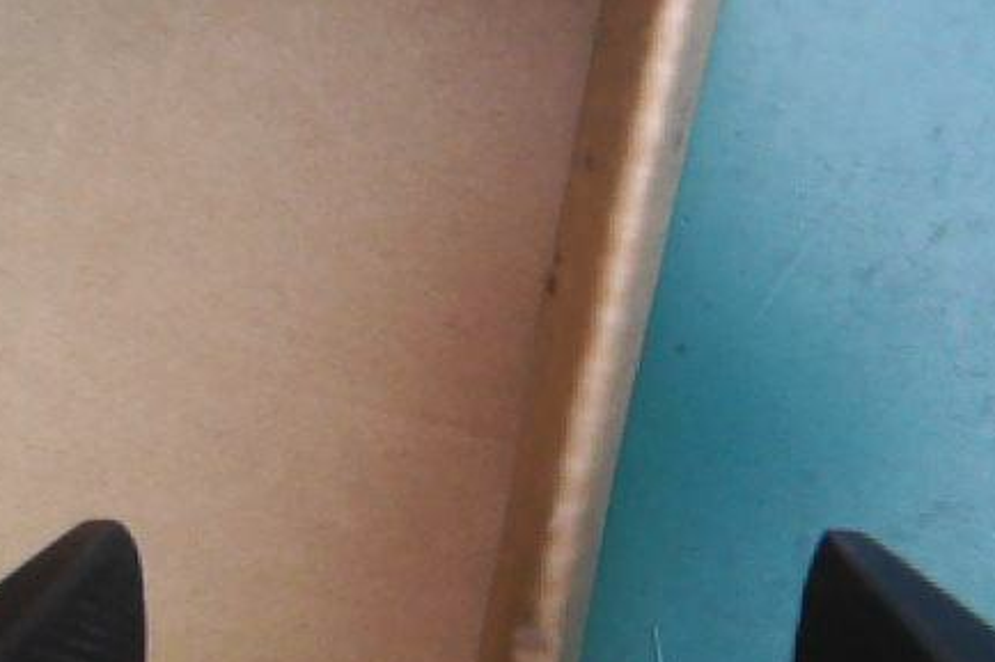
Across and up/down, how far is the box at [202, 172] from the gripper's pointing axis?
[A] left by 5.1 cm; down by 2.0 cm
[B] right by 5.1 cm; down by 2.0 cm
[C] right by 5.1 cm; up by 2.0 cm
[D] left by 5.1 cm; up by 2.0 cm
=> [D] left by 5.1 cm; up by 2.0 cm
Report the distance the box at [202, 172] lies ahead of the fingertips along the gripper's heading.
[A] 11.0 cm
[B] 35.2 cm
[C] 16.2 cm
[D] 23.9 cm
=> [A] 11.0 cm
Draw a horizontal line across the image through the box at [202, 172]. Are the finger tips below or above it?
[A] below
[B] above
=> [A] below
